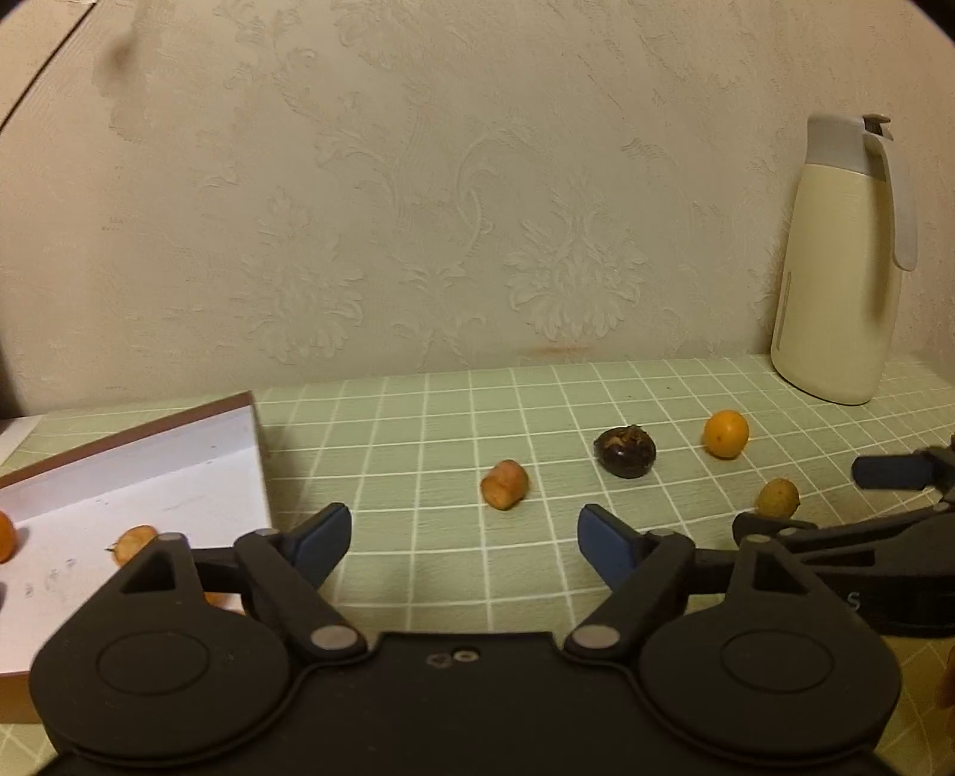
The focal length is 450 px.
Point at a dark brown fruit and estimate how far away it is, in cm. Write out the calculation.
Pixel: (625, 451)
Edge pixels: (621, 426), (630, 478)
Size in the image = sqrt((630 - 621)^2 + (478 - 426)^2) = 53 px
Actual size ≈ 3.3 cm
Distance from the camera = focal length * actual size / size in the image = 450 * 3.3 / 53 = 28.0 cm
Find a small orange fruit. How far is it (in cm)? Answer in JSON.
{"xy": [727, 429], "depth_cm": 26.1}
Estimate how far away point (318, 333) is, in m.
0.412
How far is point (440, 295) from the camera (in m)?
0.401
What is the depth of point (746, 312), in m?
0.414
